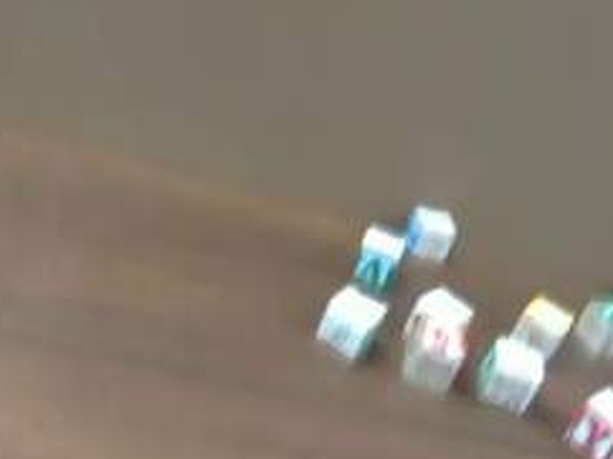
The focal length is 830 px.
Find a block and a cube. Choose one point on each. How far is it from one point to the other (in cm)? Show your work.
Block: at (350, 325), depth ≈ 52.3 cm
Cube: at (609, 422), depth ≈ 50.1 cm
Gap in the image plane ≈ 16.6 cm
Depth gap = 52.3 - 50.1 = 2.2 cm
Total distance = √(gap in the image plane² + depth gap²) = √(16.6² + 2.2²) = 16.7 cm
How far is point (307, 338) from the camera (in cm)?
53.4
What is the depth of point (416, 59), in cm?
62.1
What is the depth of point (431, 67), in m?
0.624
